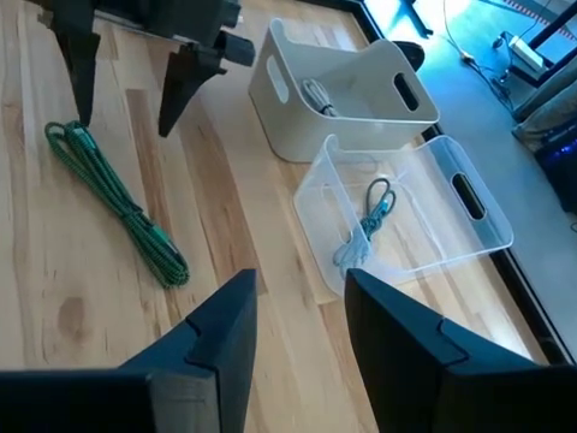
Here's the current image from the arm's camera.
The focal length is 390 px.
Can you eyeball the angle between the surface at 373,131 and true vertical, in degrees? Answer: around 1°
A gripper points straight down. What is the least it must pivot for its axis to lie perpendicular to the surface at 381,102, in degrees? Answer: around 86°
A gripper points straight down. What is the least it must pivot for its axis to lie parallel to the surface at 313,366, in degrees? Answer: around 90°
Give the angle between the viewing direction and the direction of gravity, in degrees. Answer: around 41°
